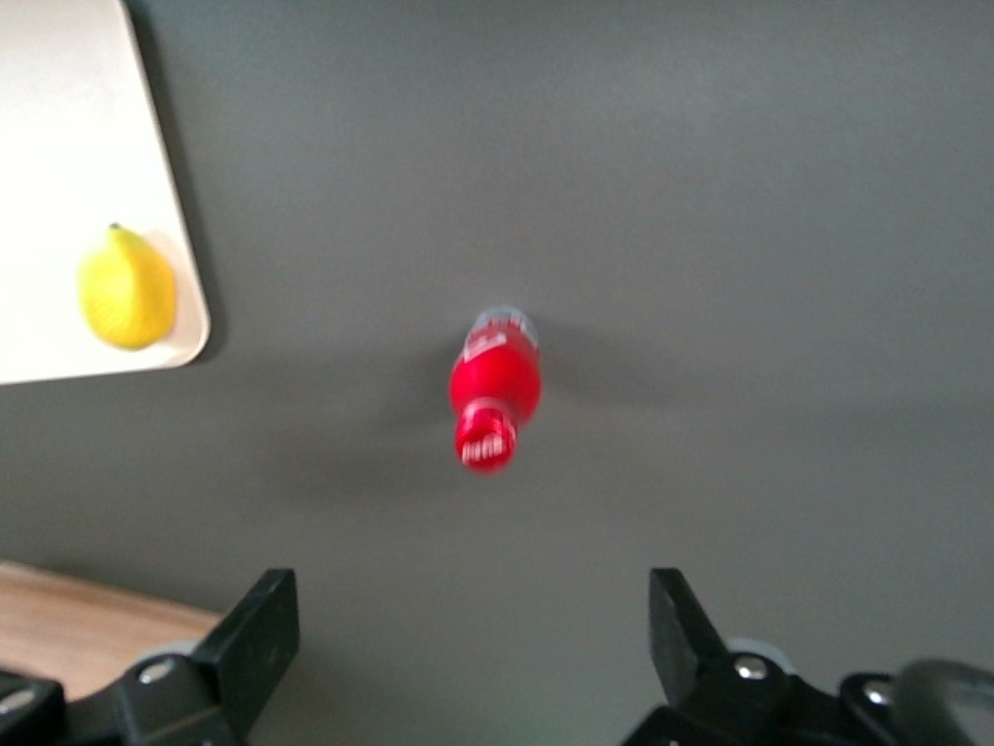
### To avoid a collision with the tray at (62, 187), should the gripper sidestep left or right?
right

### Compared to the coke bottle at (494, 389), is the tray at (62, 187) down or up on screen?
up

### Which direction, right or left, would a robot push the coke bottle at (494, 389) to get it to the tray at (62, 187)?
left

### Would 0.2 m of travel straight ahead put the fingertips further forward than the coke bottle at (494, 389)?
Yes

